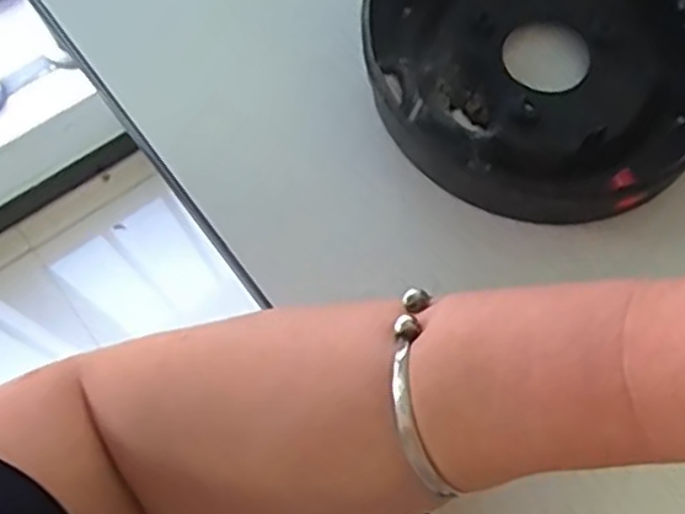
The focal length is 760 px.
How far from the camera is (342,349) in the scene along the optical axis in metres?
0.227

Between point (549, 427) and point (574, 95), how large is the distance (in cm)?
17.8

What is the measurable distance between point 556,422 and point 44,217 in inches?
43.69

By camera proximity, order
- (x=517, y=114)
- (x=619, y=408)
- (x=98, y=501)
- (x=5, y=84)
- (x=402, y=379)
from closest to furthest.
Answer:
(x=619, y=408), (x=402, y=379), (x=98, y=501), (x=517, y=114), (x=5, y=84)

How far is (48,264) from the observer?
47.84 inches

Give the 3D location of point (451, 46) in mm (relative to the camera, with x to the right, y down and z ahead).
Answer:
(48, -91, 330)

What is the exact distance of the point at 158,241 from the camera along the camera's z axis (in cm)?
129.3

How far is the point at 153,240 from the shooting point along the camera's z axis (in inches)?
50.64

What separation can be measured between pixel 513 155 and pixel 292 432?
154 mm

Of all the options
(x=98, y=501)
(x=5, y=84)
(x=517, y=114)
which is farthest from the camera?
(x=5, y=84)

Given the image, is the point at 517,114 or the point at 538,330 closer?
the point at 538,330

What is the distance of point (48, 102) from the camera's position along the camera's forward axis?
3.525ft

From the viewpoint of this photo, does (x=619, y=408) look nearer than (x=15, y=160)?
Yes

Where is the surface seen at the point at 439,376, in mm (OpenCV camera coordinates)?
(27, 33, 205)

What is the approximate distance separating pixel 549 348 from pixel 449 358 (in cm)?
3.0

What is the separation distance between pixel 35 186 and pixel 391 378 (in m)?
1.040

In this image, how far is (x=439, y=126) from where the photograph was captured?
31.8 centimetres

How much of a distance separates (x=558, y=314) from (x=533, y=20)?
0.186 meters

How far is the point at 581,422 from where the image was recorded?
0.179 m

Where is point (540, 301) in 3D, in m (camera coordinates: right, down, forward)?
(0.053, 0.012, 0.199)

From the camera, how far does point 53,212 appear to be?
1182 millimetres

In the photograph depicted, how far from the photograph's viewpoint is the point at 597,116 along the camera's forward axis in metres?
0.312

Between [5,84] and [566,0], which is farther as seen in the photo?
[5,84]
